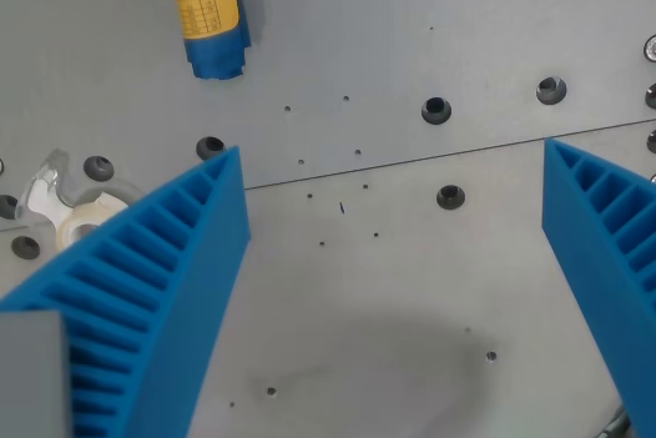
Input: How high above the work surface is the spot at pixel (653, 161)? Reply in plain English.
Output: The spot at pixel (653, 161) is 0.0 cm above the work surface.
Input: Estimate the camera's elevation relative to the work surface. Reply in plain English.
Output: The lens's height over the work surface is 42.5 cm.
